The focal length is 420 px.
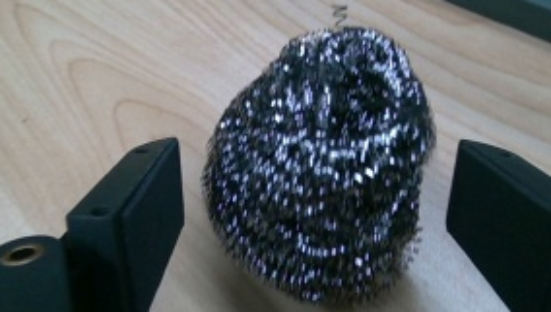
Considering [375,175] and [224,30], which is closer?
[375,175]

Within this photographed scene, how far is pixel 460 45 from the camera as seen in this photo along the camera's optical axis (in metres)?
0.16

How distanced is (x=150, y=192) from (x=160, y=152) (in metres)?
0.01

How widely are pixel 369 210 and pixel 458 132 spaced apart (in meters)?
0.07

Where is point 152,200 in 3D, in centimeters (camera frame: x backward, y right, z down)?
(-7.7, -2.2, 0.8)

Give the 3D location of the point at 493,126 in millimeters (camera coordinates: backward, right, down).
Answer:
(-143, 75, -10)

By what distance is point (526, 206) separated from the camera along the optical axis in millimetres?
72

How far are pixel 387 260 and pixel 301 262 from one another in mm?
21

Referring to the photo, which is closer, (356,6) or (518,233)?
(518,233)

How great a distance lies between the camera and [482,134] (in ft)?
0.46

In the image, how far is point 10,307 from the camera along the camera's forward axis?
0.05m

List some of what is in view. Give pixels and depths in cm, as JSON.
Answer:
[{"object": "steel-wool scourer", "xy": [321, 161], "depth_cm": 8.3}]

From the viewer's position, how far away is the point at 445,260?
122 millimetres

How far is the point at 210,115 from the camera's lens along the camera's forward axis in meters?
0.15

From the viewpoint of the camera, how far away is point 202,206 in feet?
0.43

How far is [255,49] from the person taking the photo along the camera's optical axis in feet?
0.53

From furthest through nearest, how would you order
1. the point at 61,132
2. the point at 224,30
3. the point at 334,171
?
the point at 224,30
the point at 61,132
the point at 334,171

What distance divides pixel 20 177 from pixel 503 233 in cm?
14.0
